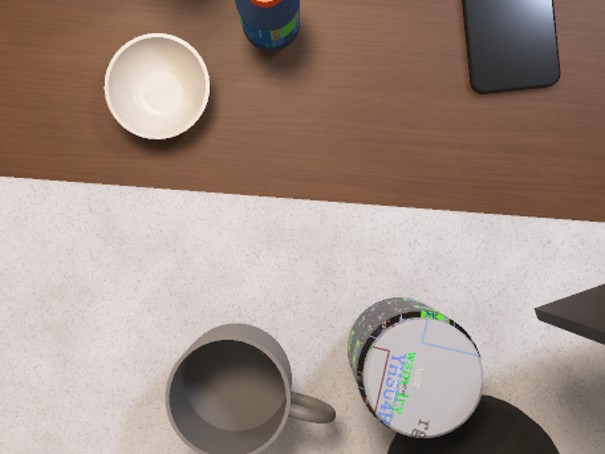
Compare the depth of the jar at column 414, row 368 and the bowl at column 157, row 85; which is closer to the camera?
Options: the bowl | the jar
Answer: the jar
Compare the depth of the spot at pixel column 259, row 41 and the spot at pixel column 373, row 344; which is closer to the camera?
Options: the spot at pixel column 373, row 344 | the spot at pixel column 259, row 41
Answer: the spot at pixel column 373, row 344
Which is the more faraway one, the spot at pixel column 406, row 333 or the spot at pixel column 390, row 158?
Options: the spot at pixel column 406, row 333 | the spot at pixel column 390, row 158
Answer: the spot at pixel column 390, row 158
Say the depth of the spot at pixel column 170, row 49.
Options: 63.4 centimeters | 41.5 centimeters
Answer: 63.4 centimeters
